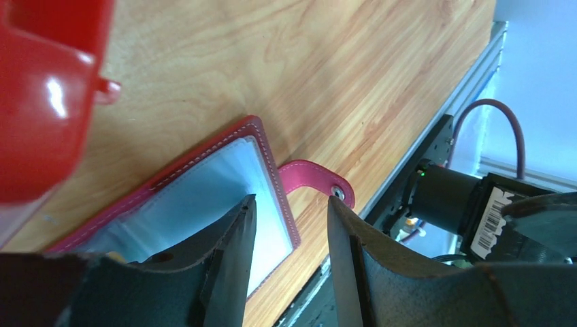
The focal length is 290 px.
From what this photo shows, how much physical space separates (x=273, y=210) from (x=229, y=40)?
95 mm

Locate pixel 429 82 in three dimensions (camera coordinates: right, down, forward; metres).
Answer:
(0.138, -0.085, 0.296)

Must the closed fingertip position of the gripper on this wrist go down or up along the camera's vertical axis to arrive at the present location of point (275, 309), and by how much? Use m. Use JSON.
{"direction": "down", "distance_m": 0.090}

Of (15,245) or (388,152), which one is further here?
(388,152)

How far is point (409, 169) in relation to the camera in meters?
0.310

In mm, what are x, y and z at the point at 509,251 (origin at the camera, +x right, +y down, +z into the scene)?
(174, 68, 235)

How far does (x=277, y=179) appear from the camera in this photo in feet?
0.553

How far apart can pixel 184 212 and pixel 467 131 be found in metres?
0.450

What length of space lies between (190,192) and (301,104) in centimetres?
7.9

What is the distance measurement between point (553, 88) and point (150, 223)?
0.572 meters

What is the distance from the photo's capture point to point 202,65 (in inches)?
4.69

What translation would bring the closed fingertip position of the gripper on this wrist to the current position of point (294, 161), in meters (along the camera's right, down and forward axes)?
(0.002, -0.021, 0.026)

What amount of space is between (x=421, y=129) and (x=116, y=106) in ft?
0.980

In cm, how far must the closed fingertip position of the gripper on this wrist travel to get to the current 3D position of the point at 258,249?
4.5

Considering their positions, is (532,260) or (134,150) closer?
(134,150)

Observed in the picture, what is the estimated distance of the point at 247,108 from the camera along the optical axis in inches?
5.61

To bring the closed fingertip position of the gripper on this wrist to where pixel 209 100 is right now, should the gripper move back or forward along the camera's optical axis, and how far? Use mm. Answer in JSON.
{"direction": "back", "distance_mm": 23}

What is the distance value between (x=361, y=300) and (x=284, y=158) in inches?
4.27

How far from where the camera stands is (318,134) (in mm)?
190

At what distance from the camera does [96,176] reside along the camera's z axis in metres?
0.104

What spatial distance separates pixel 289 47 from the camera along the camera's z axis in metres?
0.149

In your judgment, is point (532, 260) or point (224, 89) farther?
point (532, 260)

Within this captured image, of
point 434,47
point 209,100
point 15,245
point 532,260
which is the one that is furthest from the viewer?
point 434,47

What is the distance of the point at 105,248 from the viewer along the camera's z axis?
0.110m

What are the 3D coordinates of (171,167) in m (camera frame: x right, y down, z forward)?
(-0.051, 0.001, 0.123)

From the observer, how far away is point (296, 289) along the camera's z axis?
0.233m

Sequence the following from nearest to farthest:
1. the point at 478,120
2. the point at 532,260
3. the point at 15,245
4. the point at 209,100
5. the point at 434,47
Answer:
the point at 15,245 < the point at 209,100 < the point at 532,260 < the point at 434,47 < the point at 478,120
